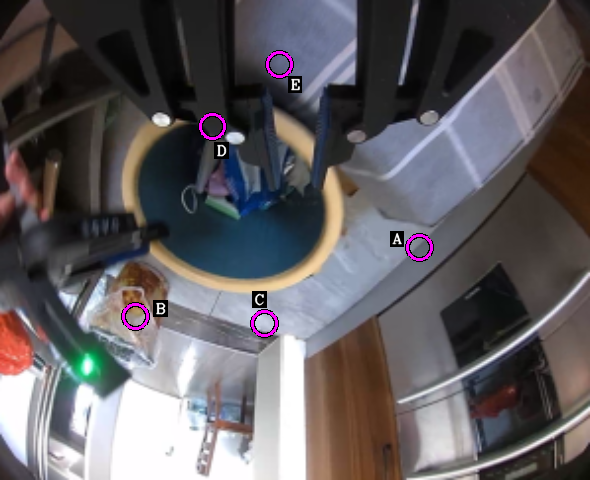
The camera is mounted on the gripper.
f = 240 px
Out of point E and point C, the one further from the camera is point C.
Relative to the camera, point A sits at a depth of 25 in.
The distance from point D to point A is 27 in.
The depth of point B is 21 in.
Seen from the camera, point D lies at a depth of 3 in.
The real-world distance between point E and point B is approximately 27 in.
